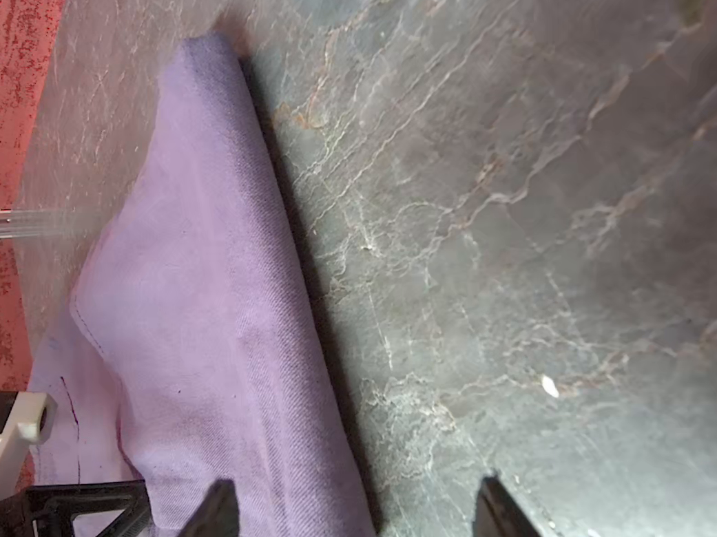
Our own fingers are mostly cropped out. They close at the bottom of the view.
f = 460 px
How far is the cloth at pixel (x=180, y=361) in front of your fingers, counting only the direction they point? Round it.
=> Approx. 0.17 metres.
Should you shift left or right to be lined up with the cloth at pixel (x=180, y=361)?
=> I'd say left.
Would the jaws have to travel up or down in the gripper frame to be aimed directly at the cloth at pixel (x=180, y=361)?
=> Move the gripper down.
